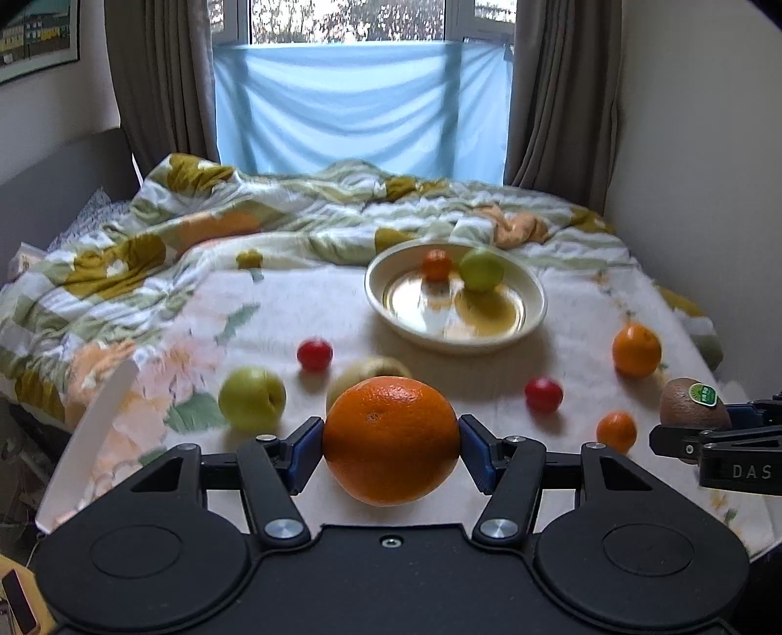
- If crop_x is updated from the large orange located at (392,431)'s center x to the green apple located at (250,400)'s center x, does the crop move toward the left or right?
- left
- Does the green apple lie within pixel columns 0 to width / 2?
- yes
